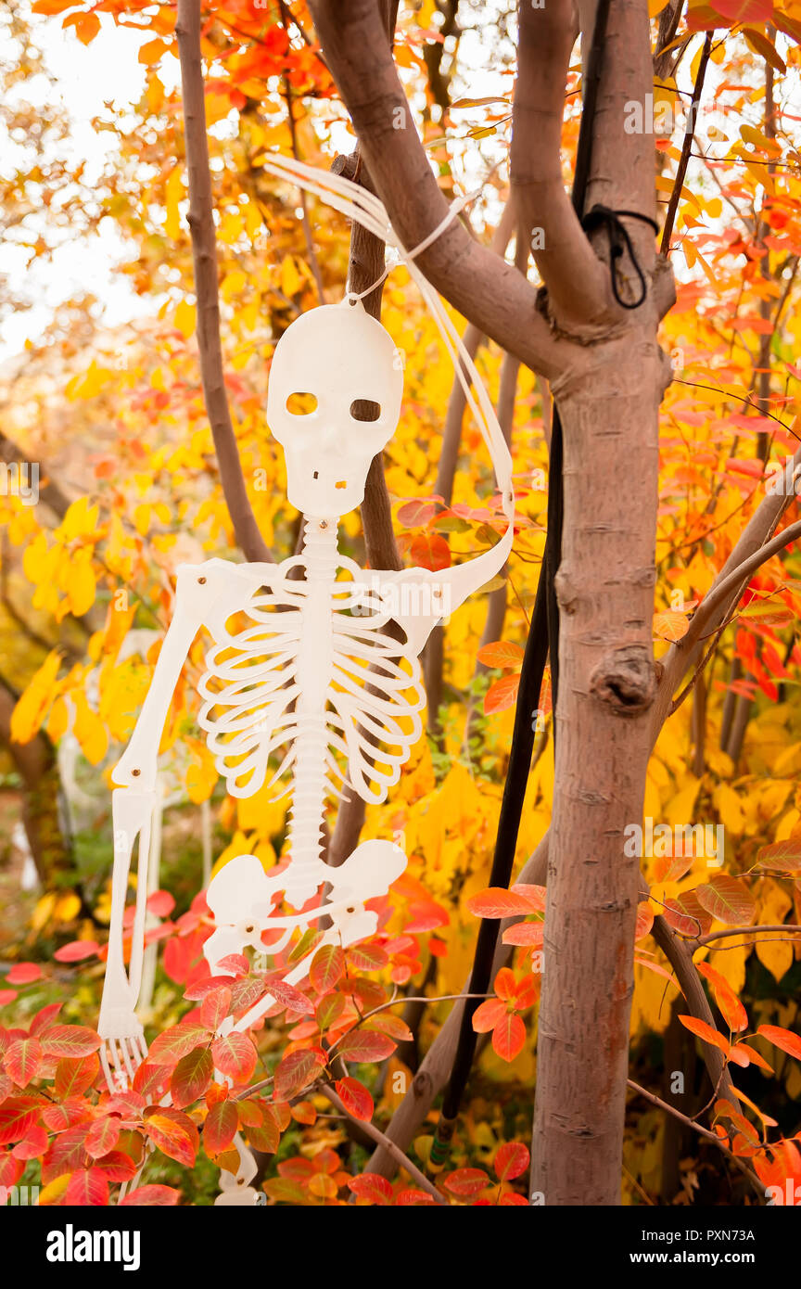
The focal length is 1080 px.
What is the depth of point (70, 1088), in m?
0.738
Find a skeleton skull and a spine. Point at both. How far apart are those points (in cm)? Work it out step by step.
Skeleton skull: pixel (331, 402), depth ≈ 76.2 cm
Spine: pixel (311, 710), depth ≈ 79.6 cm
Difference in the image plane ≈ 21.9 cm
Depth difference = 79.6 - 76.2 = 3.4 cm
Distance = √(difference in the image plane² + depth difference²) = √(21.9² + 3.4²) = 22.2 cm
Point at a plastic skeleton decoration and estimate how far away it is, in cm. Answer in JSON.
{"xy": [298, 676], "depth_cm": 79.3}
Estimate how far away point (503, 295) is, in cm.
62.8
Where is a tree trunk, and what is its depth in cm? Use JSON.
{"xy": [596, 770], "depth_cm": 65.6}
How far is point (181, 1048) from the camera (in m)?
0.700
